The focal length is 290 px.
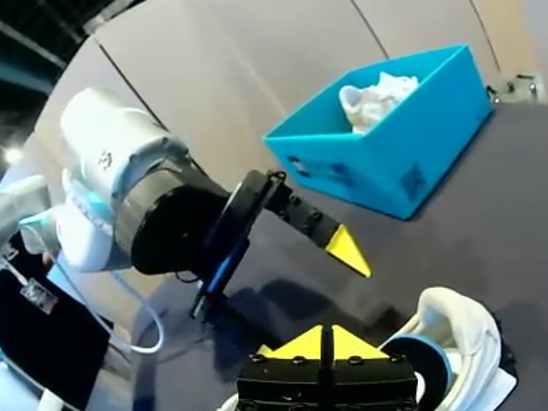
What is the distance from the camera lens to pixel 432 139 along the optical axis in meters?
0.35

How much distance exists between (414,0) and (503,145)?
178.9 centimetres

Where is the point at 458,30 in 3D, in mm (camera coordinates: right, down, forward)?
(1230, -1298, 1473)

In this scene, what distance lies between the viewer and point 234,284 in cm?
55.2

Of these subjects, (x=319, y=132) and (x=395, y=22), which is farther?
(x=395, y=22)

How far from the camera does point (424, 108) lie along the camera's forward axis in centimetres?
33.7

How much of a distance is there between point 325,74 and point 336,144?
1.56 meters

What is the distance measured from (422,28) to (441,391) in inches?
84.07

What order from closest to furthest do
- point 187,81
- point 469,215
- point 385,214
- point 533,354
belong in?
point 533,354 < point 469,215 < point 385,214 < point 187,81

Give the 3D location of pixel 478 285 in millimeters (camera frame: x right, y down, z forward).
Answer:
(202, 80, 228)

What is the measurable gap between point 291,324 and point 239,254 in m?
0.20

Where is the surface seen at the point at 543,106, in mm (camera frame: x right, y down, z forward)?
(452, -189, 315)

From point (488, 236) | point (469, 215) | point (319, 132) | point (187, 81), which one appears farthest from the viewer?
point (187, 81)

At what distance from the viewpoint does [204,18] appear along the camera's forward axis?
4.825ft

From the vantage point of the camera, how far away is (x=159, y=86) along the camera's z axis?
141.9 centimetres

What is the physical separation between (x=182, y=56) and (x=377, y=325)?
167.1 cm

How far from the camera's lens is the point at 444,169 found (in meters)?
0.38

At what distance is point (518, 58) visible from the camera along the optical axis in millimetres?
1367

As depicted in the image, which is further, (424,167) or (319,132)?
(319,132)

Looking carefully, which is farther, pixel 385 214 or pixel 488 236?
pixel 385 214

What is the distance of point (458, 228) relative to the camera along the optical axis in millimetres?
298

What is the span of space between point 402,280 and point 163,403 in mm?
469

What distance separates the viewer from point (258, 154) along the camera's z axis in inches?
68.61
